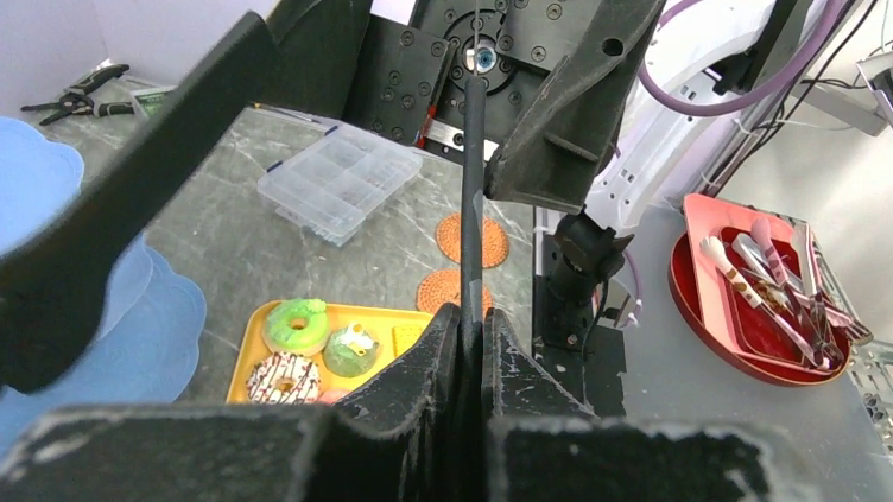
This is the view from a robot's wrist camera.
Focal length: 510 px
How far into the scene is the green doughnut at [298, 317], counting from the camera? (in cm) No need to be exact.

55 centimeters

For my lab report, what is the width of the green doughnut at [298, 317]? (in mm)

63 millimeters

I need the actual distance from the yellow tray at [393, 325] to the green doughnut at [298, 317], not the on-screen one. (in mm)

108 millimeters

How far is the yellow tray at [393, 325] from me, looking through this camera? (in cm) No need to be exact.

61 centimeters

